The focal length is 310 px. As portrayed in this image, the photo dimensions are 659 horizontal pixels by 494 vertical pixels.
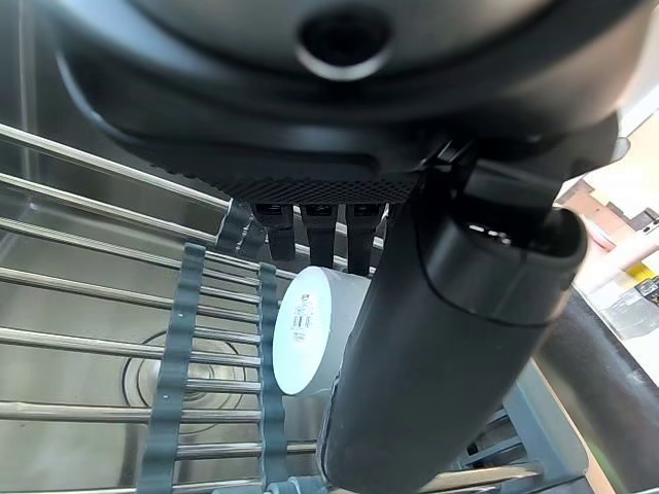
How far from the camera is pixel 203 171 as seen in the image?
6.3 cm

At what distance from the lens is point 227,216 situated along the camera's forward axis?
0.719 ft

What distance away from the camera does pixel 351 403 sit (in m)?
0.079

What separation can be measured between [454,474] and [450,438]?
0.377ft

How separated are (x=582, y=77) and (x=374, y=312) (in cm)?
5.4

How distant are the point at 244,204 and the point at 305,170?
0.164 m

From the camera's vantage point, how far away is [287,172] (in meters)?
0.063

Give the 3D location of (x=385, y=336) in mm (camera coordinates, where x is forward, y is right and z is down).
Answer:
(68, 9, 17)

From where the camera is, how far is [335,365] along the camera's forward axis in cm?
13.4

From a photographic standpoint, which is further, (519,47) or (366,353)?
(366,353)

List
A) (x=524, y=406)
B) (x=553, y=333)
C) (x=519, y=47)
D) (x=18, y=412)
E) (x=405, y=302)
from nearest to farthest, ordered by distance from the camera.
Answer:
1. (x=519, y=47)
2. (x=405, y=302)
3. (x=18, y=412)
4. (x=524, y=406)
5. (x=553, y=333)

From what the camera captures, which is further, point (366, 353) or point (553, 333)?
point (553, 333)

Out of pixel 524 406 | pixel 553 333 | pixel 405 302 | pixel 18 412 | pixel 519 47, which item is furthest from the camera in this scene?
pixel 553 333

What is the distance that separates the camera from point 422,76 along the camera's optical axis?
0.046 meters

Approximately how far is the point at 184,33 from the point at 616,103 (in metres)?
0.067

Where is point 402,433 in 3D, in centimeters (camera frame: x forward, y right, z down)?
(7.5, 1.4, 4.1)

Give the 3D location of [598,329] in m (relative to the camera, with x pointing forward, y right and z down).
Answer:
(0.412, 0.339, 0.092)

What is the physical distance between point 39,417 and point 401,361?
0.547ft

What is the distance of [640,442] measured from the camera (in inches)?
13.53

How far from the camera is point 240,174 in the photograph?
0.064 m

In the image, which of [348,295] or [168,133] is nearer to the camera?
[168,133]

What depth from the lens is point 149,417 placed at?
6.18 inches

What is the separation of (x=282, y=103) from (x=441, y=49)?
25mm
